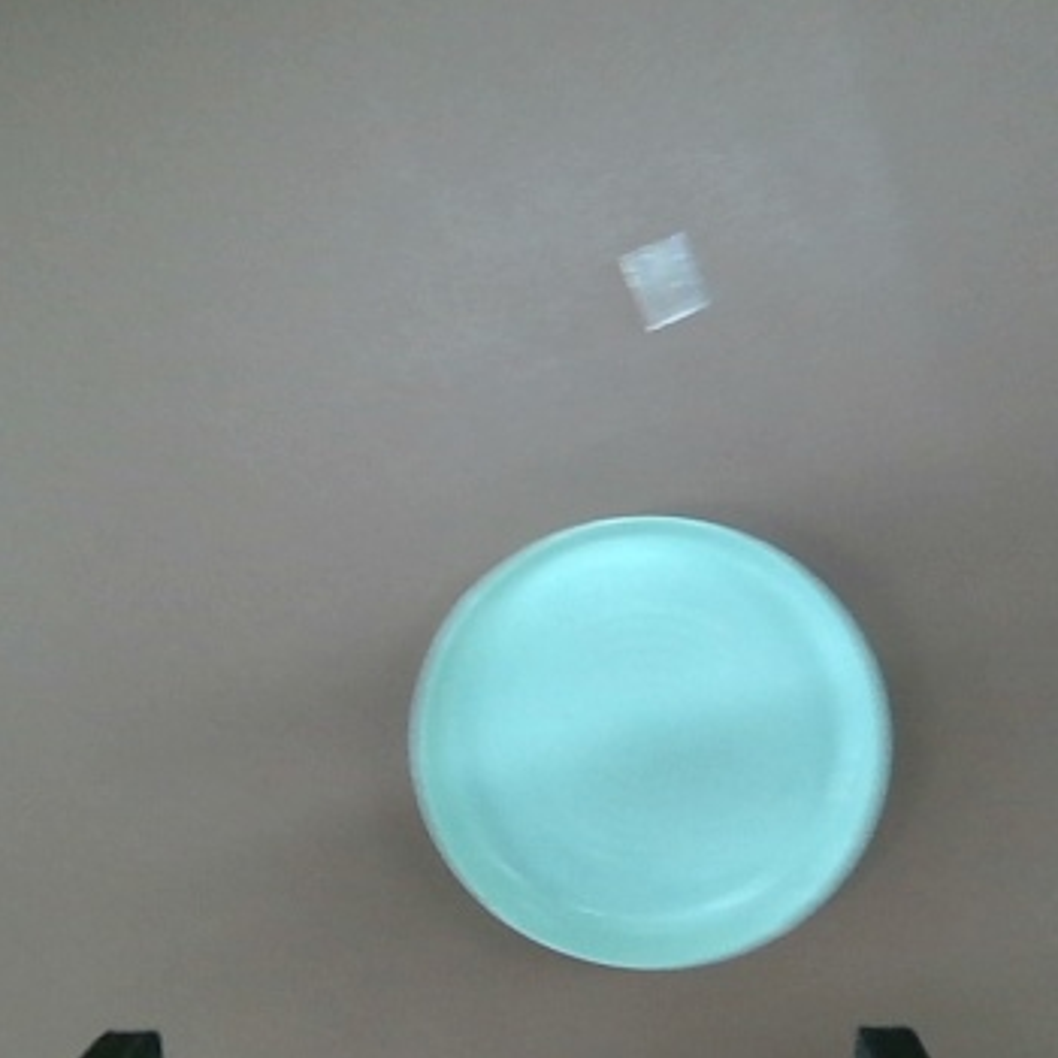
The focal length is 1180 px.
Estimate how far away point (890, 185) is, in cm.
43.9
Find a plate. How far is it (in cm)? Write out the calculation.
Pixel: (651, 730)
Edge pixels: (409, 743), (890, 743)
Size in the image = 890 - 409 = 481 px
Physical size ≈ 19.5 cm
Depth = focal length · physical size / size in the image = 1180 · 19.5 / 481 = 47.8 cm
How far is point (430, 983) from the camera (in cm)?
50.9
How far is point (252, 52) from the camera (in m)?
0.435
